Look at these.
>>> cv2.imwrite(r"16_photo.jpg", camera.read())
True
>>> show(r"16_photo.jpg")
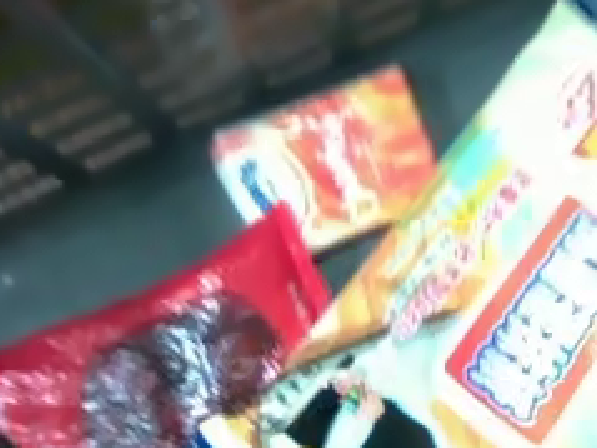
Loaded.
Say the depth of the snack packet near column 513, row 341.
Approx. 27.5cm.
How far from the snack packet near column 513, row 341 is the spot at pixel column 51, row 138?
Approx. 16.5cm.
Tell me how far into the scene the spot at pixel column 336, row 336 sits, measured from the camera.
Approx. 28.2cm.
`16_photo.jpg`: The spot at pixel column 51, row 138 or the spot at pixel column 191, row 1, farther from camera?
The spot at pixel column 51, row 138.
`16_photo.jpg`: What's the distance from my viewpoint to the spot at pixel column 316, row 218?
Approx. 30.5cm.
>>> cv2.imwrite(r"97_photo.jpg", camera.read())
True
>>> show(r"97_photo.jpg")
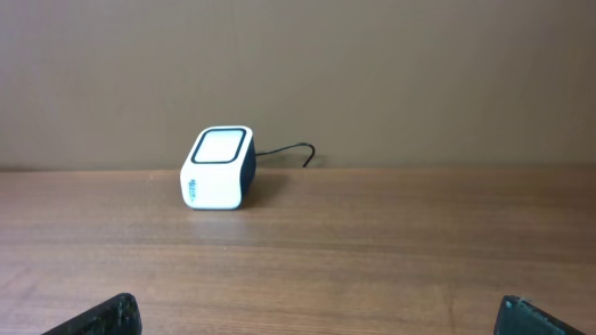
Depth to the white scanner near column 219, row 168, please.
Approx. 52.4cm.
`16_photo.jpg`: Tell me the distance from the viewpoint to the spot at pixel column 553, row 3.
Approx. 31.9cm.
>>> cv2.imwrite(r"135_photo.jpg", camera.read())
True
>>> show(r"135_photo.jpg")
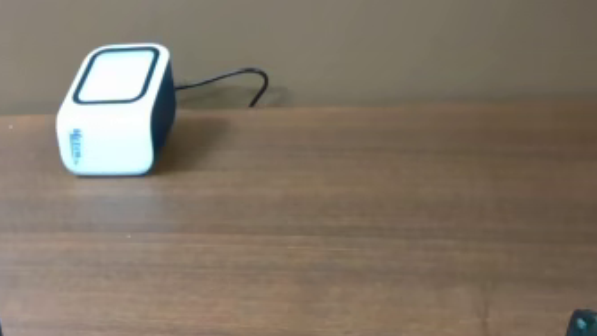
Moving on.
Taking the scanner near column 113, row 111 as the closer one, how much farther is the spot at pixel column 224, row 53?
Approx. 11.3cm.
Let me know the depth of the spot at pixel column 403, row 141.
Approx. 54.4cm.
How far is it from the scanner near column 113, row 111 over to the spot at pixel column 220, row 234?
Approx. 15.9cm.
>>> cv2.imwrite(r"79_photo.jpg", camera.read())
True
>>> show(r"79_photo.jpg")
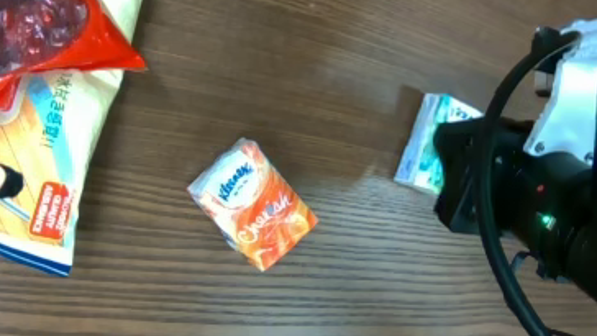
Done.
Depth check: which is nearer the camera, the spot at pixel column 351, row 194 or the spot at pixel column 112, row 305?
The spot at pixel column 112, row 305.
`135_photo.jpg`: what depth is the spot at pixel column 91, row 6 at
Approx. 60.4cm.
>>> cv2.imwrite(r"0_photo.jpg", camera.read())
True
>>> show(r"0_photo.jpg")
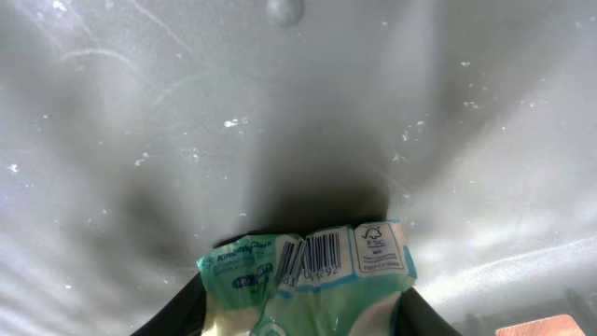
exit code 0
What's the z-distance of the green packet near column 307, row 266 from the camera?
Approx. 7.4cm.
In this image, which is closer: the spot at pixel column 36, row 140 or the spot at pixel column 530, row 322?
The spot at pixel column 36, row 140.
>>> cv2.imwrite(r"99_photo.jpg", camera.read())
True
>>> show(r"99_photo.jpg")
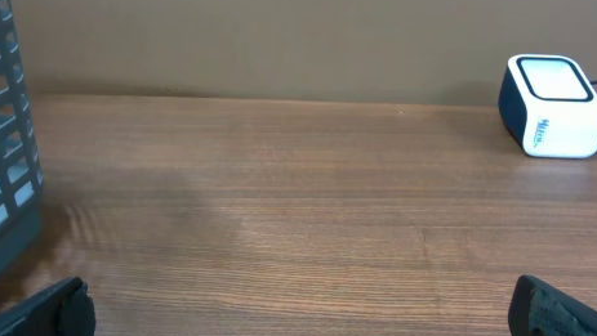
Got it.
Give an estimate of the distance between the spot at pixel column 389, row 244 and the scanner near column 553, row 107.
Approx. 26.8cm.
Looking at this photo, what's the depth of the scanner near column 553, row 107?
Approx. 46.3cm.
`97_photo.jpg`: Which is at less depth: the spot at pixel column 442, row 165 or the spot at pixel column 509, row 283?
The spot at pixel column 509, row 283.
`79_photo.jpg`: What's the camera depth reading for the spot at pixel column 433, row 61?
Approx. 42.4cm.
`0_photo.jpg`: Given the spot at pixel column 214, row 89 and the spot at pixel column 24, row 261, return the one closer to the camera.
The spot at pixel column 214, row 89.
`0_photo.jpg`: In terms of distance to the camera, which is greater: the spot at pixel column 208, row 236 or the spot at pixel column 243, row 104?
The spot at pixel column 208, row 236.
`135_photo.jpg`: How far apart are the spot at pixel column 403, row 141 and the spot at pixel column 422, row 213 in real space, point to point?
Approx. 11.7cm.
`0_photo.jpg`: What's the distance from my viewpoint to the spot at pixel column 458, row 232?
Approx. 9.8cm.
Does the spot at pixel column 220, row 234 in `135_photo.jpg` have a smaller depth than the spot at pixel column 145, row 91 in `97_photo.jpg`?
Yes.
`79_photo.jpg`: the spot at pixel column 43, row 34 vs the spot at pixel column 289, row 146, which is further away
The spot at pixel column 289, row 146.
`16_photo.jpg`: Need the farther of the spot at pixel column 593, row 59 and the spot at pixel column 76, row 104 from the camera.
The spot at pixel column 593, row 59.
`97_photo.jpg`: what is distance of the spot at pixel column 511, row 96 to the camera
Approx. 54.9cm.
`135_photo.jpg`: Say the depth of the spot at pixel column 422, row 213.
Approx. 44.2cm.
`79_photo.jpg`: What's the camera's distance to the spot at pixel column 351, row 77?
Approx. 39.0cm.
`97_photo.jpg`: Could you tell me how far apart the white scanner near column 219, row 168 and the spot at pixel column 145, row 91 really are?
Approx. 24.4cm.
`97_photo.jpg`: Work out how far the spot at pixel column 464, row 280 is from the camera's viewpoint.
Approx. 35.7cm.
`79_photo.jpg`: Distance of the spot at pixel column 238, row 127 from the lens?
Approx. 35.3cm.
